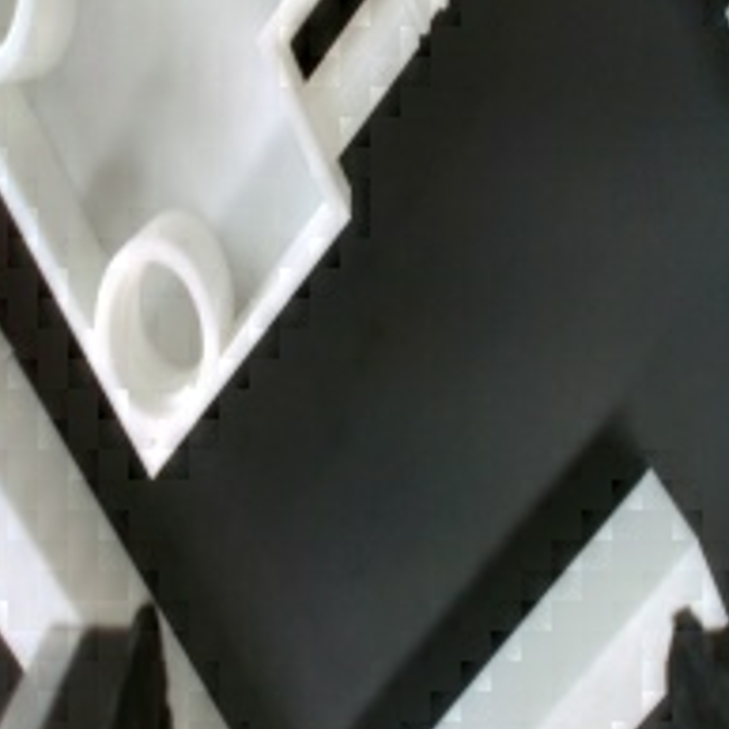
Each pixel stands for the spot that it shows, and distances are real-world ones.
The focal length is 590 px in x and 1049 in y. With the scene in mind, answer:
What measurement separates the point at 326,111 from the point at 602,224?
0.301 feet

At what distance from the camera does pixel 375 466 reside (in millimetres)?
204

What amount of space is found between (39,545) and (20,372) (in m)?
0.037

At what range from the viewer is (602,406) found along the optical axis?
0.201 meters

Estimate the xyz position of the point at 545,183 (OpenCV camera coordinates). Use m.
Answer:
(0.058, -0.032, 0.188)

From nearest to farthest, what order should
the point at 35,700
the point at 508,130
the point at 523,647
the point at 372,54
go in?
the point at 35,700 < the point at 372,54 < the point at 508,130 < the point at 523,647

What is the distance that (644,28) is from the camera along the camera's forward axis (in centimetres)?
18.1

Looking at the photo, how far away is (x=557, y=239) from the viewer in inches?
7.53

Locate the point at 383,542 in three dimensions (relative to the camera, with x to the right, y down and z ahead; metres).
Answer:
(0.007, 0.035, 0.208)

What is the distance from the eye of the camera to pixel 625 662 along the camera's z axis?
18.4 centimetres

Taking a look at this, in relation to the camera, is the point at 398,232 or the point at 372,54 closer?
the point at 372,54

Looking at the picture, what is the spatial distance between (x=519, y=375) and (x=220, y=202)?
102 millimetres

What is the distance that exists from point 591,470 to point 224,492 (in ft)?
0.412

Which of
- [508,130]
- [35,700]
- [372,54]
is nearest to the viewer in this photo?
[35,700]

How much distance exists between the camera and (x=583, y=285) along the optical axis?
0.194 metres

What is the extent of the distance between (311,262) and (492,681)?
0.110 metres

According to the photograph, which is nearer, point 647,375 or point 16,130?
point 16,130

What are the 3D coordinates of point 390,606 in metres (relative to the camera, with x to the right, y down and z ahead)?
(0.009, 0.048, 0.212)

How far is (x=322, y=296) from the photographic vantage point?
0.633ft

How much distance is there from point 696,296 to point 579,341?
39 mm

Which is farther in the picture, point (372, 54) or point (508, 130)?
point (508, 130)

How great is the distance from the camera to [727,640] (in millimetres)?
76

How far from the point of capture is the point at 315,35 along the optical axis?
179mm
